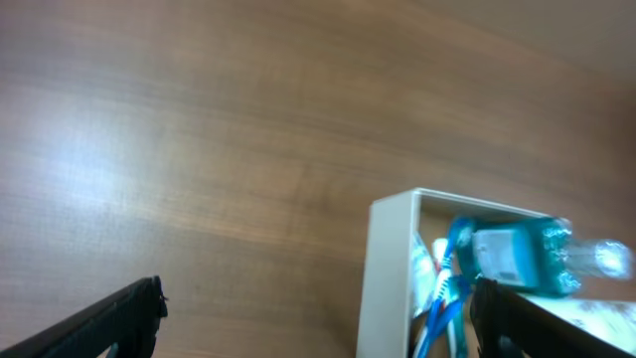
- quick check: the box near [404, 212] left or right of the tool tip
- right
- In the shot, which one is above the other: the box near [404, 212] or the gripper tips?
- the box near [404, 212]
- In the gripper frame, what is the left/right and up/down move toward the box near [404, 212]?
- right: 8.2 centimeters, down: 9.1 centimeters
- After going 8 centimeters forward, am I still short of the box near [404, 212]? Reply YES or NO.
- YES
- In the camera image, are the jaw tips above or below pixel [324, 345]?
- above
